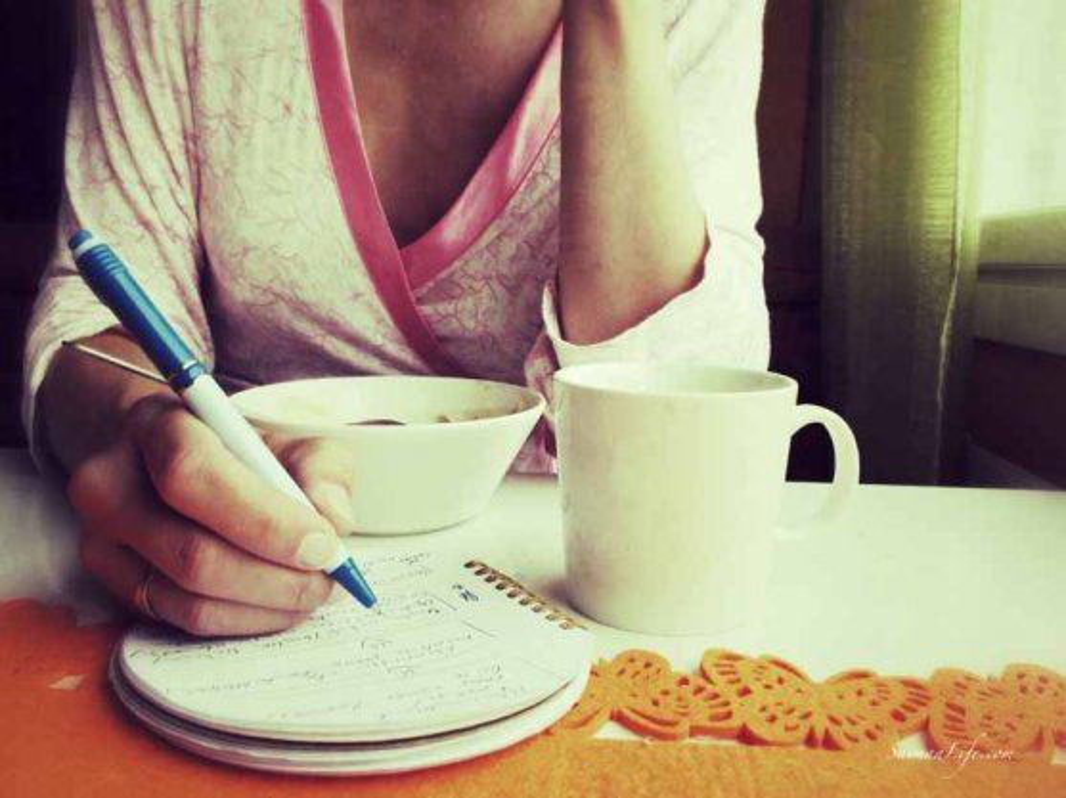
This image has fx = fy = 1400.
Question: is the white ceramic mug thinner than 0.04 metres across
Answer in JSON.
Answer: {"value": false}

Question: how long is the open notebook actually, not in the image
Give it in m. Answer in JSON.
Answer: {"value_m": 0.140}

Question: I need the width of the pen barrel located at (138, 314). Give it in m. Answer in JSON.
Answer: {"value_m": 0.012}

